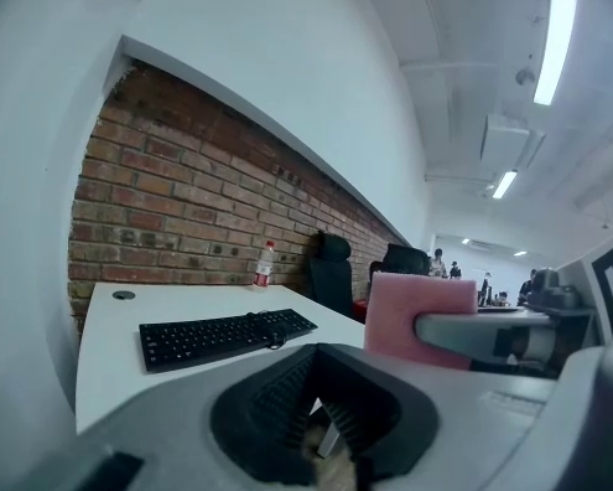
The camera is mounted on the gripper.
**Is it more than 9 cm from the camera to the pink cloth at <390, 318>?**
yep

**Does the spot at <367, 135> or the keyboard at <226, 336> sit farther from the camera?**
Of the spot at <367, 135> and the keyboard at <226, 336>, the camera is farther from the spot at <367, 135>.

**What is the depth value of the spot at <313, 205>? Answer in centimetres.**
The spot at <313, 205> is at a depth of 110.1 cm.

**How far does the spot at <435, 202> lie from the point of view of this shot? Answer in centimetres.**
Seen from the camera, the spot at <435, 202> lies at a depth of 410.3 cm.

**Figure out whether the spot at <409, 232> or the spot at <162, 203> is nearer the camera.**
In the depth comparison of the spot at <162, 203> and the spot at <409, 232>, the closer one is the spot at <162, 203>.

